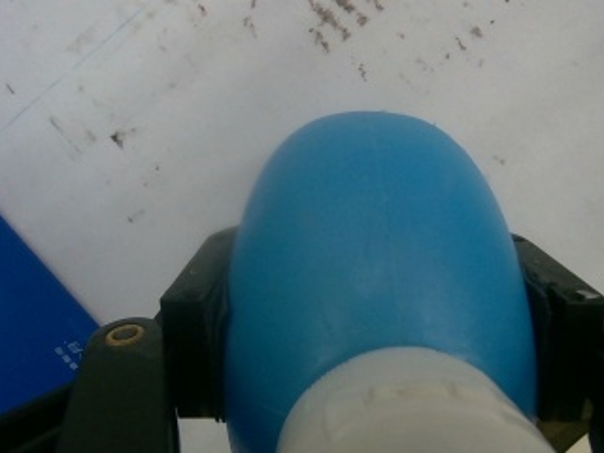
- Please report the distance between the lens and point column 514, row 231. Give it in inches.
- 8.8 inches.
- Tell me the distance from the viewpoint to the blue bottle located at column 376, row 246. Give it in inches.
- 3.0 inches.
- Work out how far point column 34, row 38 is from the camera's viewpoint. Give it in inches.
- 8.4 inches.
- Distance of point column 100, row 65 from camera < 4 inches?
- No.
